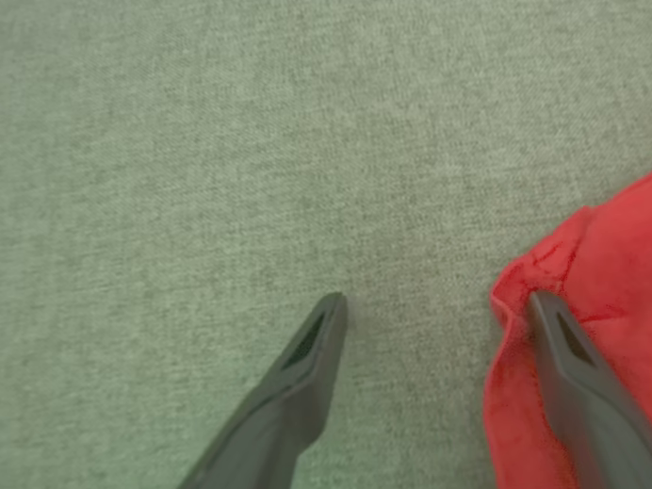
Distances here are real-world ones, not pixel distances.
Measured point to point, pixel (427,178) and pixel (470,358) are 46 millimeters apart.
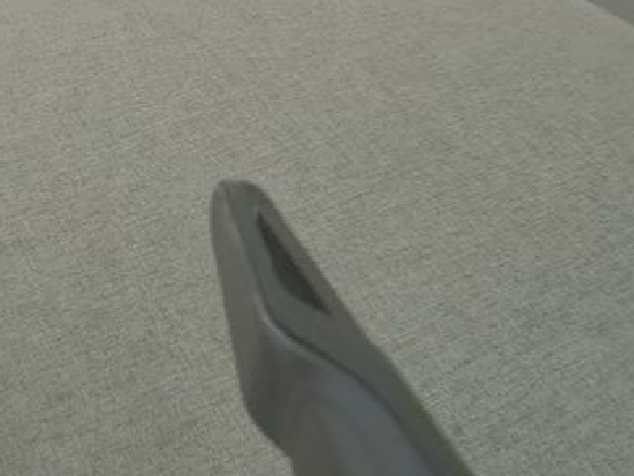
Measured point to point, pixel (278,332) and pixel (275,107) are 209 millimeters apart.
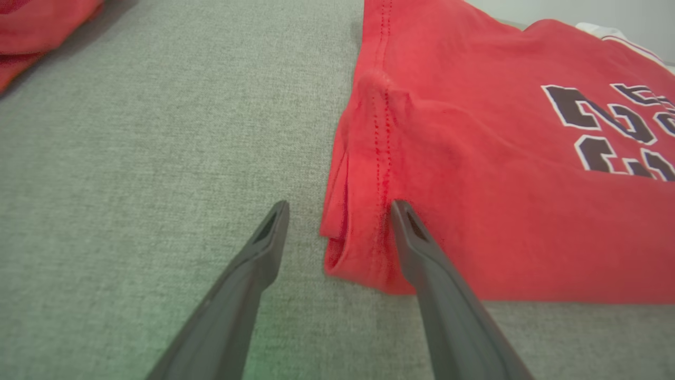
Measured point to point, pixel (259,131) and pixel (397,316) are 106 millimeters apart.
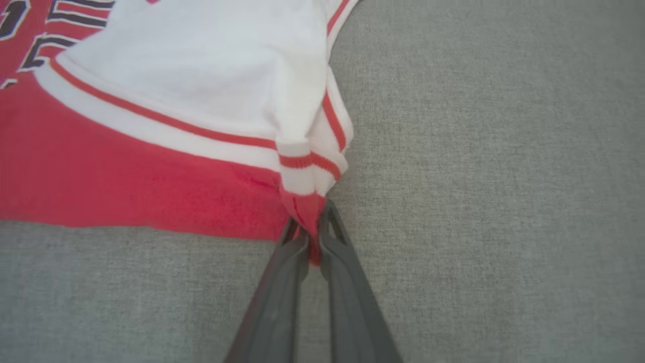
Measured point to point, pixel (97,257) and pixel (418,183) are 149 millimeters apart.
